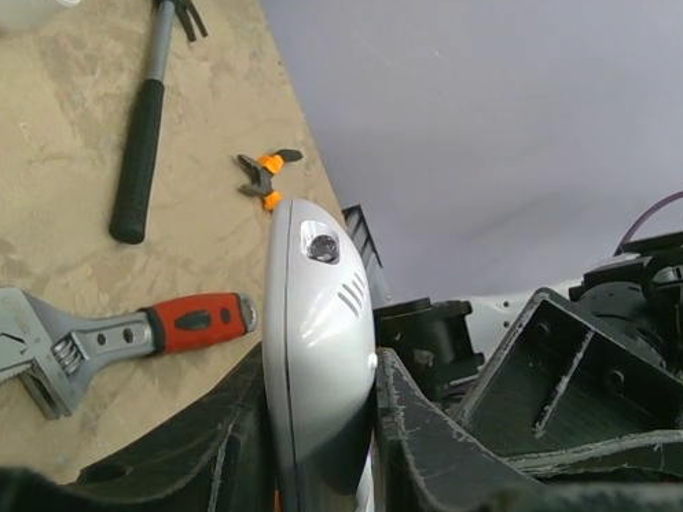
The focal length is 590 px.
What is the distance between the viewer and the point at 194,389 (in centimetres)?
39.4

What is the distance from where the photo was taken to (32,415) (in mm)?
277

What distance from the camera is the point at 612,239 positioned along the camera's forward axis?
0.77 meters

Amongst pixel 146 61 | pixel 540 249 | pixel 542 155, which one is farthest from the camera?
pixel 540 249

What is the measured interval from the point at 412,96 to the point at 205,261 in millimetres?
404

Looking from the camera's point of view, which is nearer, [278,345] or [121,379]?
[278,345]

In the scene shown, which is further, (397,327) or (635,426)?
(397,327)

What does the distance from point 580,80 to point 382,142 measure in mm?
250

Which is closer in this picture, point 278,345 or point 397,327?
point 278,345

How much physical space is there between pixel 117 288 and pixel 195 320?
5.7cm

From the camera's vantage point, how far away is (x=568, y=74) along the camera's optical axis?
26.97 inches

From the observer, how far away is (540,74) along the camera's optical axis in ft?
2.27

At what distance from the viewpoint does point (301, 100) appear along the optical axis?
76.9 centimetres

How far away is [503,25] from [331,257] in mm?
655

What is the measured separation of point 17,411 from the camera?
27.0 centimetres

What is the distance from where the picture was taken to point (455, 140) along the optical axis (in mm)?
750

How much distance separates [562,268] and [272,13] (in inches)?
20.02

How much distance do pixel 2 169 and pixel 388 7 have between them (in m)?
0.52

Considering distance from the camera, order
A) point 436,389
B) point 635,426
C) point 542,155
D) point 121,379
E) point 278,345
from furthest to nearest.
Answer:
point 542,155 > point 436,389 > point 121,379 > point 635,426 > point 278,345

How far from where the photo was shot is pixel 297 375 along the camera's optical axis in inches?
3.99

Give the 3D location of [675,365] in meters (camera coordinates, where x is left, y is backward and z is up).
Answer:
(-0.160, -0.275, -0.053)

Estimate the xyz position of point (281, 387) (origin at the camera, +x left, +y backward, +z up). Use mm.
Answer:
(10, -102, -23)

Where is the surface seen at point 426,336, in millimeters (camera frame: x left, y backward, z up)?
(-73, -502, -69)
